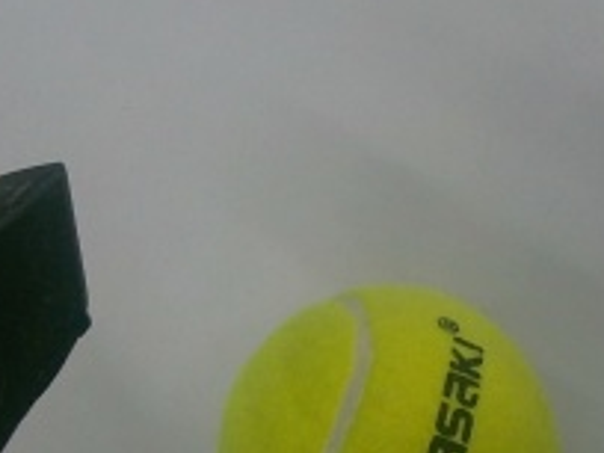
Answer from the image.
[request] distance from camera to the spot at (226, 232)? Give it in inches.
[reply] Roughly 7.6 inches
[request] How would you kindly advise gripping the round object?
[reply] Center the gripper over it and close gently on opposite sides so it doesn't roll away.
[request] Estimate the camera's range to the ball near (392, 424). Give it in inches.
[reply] Roughly 4.0 inches
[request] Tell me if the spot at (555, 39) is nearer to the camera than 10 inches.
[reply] Yes
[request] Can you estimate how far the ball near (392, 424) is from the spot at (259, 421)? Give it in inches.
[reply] Roughly 0.9 inches
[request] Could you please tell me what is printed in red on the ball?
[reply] The lettering is black, not red.
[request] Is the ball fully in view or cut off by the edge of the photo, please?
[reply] Cut off by the bottom edge.
